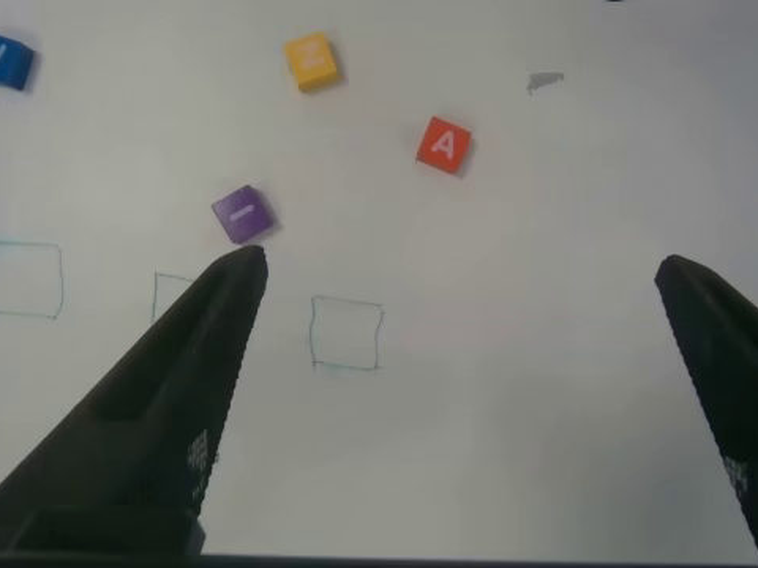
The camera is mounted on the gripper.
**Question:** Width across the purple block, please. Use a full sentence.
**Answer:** The purple block is roughly 3.1 cm across.

